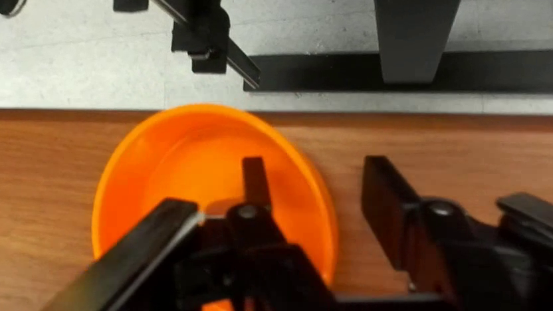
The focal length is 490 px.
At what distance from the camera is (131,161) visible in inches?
7.57

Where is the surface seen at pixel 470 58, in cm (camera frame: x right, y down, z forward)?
(34.0, -17.1, 88.6)

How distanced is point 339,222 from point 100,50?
3.353ft

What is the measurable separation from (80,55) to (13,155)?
933 mm

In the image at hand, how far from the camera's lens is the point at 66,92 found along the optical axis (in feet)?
3.511

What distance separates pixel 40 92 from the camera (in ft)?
3.566

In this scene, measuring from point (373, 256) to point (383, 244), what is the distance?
0.047 ft

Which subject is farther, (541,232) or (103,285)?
(541,232)

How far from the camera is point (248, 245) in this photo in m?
0.112

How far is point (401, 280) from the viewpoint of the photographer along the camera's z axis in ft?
0.358

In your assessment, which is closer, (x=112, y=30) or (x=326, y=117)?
(x=326, y=117)

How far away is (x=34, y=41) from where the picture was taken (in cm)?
109.9

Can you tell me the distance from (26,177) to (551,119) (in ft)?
0.714

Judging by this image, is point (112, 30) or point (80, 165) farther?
point (112, 30)

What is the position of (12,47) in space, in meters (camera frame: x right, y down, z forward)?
(-0.633, -0.259, 1.113)

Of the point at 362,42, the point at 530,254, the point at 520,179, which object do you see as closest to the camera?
the point at 530,254

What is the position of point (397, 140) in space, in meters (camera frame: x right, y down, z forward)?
(0.045, -0.006, 0.186)

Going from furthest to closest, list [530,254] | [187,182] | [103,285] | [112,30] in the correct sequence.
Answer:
[112,30] > [187,182] > [530,254] > [103,285]

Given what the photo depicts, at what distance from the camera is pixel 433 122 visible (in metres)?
0.186

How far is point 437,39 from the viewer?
0.618 meters

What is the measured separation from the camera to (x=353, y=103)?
937mm

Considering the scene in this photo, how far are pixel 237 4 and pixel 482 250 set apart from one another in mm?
966

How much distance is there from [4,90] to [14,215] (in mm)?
1050
